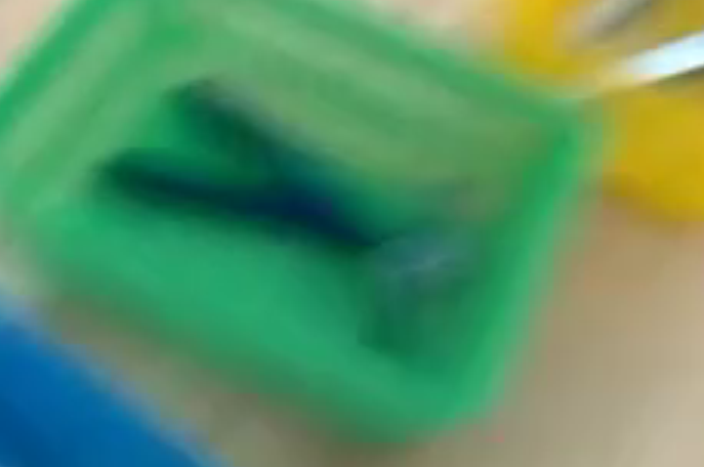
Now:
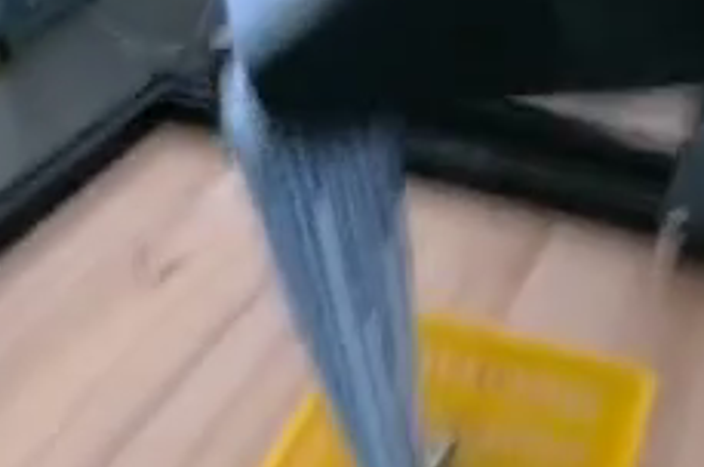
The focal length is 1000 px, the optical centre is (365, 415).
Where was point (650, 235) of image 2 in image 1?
out of view
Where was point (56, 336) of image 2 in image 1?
out of view
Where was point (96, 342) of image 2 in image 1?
out of view
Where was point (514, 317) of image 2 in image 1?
out of view
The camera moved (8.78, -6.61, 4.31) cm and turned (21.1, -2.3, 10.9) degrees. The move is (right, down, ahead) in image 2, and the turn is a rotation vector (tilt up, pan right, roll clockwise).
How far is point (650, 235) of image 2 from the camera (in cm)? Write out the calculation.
Same point in image 1: out of view, so can't triangulate
Estimated depth ~ 52.6 cm
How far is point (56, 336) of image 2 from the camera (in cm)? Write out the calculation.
Same point in image 1: out of view, so can't triangulate
Estimated depth ~ 45.9 cm
